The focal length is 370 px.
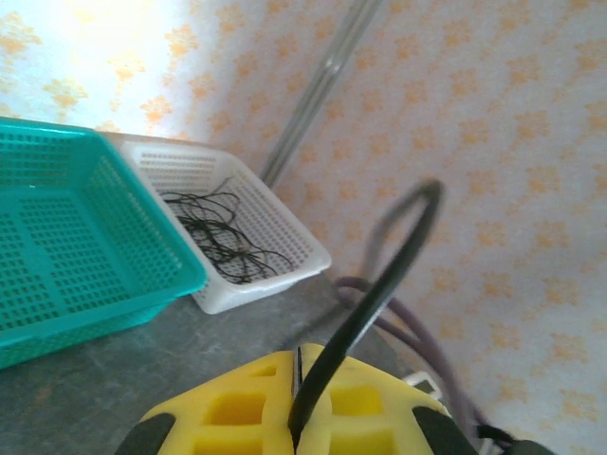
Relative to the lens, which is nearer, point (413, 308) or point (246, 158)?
point (413, 308)

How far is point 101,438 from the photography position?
1.222 ft

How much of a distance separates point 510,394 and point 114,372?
654mm

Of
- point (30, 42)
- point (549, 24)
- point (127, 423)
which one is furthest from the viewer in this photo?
point (549, 24)

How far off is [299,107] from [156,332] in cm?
59.8

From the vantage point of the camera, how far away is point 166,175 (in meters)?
0.709

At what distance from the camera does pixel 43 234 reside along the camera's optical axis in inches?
20.53

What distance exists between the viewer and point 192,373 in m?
0.480

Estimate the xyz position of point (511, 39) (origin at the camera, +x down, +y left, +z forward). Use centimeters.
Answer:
(-32.1, -36.1, 62.7)

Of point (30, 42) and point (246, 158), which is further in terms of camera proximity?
point (246, 158)

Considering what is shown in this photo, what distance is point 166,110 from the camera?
67.1 centimetres

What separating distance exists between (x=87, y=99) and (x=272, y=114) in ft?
1.269

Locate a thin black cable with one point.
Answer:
[377, 289]

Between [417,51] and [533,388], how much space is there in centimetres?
65.4

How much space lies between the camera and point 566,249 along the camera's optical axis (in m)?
0.604

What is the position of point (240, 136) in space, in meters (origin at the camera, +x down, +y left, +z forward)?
(-0.206, 0.130, 0.831)

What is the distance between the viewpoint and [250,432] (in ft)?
0.195

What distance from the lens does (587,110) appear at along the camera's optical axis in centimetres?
57.3
